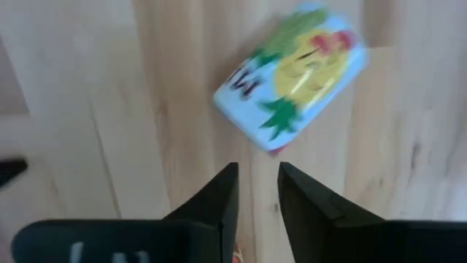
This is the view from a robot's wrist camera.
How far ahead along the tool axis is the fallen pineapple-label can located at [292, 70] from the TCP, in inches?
1.9 in in the pointing direction.
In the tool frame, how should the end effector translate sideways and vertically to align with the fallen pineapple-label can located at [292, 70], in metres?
The gripper should go 0.022 m to the right and 0.041 m up.
